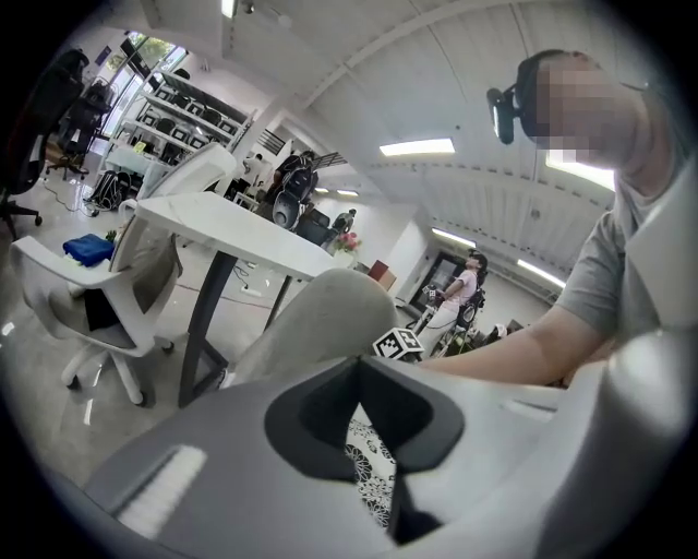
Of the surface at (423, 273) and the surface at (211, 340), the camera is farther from the surface at (423, 273).
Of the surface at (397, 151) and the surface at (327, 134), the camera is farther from the surface at (327, 134).
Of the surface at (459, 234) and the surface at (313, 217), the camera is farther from the surface at (459, 234).
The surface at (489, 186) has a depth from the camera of 1.8 metres.
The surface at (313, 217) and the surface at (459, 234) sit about 3.6 metres from each other.
